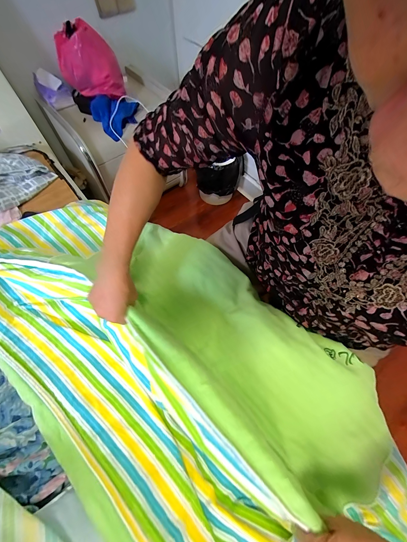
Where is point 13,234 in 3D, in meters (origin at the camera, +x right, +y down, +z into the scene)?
(-0.515, -0.098, 0.612)

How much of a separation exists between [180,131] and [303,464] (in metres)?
0.533

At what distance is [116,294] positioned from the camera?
1.244 feet

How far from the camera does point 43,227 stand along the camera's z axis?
64.7 cm

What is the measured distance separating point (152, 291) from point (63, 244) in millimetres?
320

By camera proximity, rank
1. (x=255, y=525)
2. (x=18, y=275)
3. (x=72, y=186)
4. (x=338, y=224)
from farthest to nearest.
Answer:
(x=72, y=186)
(x=18, y=275)
(x=255, y=525)
(x=338, y=224)

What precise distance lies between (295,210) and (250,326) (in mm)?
264

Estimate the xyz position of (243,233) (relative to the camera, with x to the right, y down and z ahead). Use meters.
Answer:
(0.090, -0.085, 0.523)

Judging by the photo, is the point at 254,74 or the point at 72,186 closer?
the point at 254,74

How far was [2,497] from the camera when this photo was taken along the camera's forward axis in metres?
0.337

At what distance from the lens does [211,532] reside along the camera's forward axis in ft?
1.192

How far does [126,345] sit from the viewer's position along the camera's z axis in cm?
47.1

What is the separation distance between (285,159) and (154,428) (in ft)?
1.640

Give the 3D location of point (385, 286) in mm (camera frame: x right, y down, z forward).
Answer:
(201, 18, 254)

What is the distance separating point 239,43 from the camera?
0.193 meters

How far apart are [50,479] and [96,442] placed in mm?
100

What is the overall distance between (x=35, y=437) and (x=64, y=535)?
17.5 cm

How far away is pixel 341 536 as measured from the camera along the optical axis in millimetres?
248

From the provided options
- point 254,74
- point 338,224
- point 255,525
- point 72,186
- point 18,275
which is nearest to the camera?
point 254,74

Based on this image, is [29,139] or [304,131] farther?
[29,139]

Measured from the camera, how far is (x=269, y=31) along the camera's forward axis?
0.574 ft

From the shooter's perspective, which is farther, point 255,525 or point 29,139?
point 29,139

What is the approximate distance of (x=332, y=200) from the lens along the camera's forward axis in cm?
22.7
